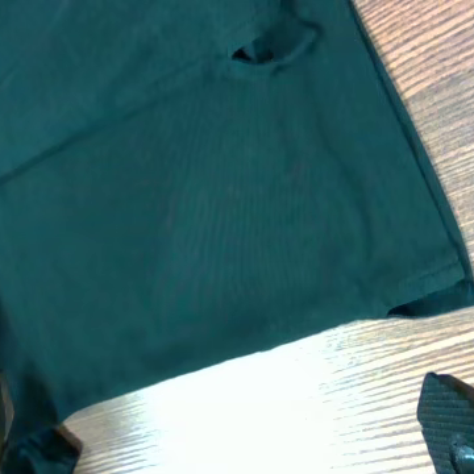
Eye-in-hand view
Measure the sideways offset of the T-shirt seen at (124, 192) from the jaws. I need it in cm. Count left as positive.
+6.1
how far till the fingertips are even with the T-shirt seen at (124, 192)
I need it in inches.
6.8
